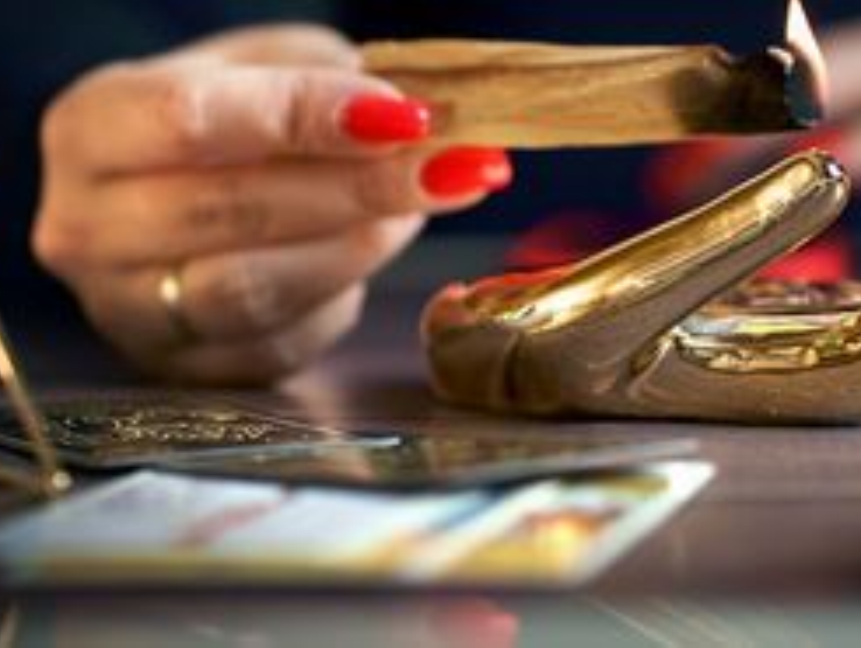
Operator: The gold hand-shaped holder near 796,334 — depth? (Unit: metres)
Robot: 0.492
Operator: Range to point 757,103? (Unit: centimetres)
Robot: 47.7
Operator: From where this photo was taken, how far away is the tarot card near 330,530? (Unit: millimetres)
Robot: 391
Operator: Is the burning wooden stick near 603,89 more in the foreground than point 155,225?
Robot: Yes.
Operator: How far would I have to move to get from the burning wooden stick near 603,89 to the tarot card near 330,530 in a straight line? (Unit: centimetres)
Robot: 13.6
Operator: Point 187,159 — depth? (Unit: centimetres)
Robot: 60.9
